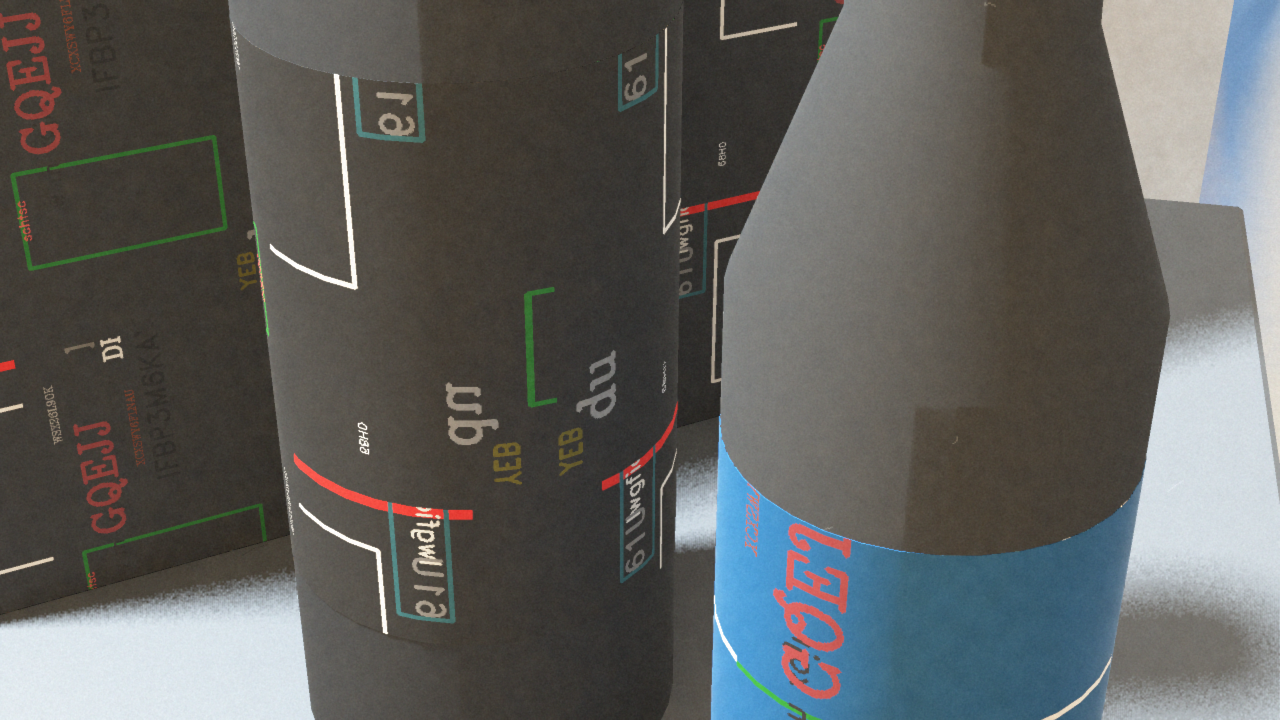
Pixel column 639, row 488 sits 14 in from the camera.
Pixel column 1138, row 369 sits 9 in from the camera.
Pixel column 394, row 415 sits 13 in from the camera.
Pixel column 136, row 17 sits 14 in from the camera.
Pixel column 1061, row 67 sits 9 in from the camera.
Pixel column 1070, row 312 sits 9 in from the camera.
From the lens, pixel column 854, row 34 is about 9 in away.
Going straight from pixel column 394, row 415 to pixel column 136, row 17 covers 4 in.
